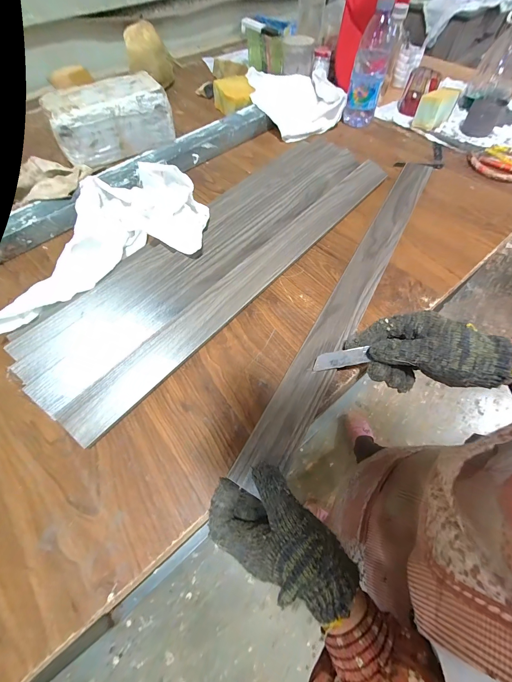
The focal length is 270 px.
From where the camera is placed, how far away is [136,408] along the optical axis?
0.324m

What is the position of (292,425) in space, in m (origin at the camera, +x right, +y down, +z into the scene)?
(0.039, 0.091, 0.293)

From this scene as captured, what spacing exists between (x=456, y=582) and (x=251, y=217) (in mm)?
467

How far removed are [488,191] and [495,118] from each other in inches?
10.02

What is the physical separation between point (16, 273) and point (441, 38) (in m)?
1.955

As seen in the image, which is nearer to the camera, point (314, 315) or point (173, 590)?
point (314, 315)

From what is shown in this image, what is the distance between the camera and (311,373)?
0.321 metres

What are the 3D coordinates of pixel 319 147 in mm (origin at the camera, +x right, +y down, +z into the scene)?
(129, -390, 549)

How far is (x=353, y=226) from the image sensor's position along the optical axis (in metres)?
0.477

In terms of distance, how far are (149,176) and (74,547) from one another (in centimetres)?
48.9

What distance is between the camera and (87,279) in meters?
0.409

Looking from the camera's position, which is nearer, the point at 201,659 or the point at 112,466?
the point at 112,466

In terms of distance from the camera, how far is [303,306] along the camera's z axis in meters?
0.391

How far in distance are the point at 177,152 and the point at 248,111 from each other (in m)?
0.227

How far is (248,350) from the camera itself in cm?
35.9

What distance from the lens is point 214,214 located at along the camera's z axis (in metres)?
0.451

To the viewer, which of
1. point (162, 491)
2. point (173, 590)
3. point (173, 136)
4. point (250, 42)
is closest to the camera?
point (162, 491)

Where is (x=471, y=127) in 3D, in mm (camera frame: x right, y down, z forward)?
(497, -493, 627)

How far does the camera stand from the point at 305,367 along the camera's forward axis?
32.5 cm

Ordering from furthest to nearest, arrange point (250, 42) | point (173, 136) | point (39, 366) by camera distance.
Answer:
point (250, 42), point (173, 136), point (39, 366)

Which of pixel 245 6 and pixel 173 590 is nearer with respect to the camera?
pixel 173 590

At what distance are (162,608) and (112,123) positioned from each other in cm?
133.4

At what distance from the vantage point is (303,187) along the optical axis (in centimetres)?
49.3
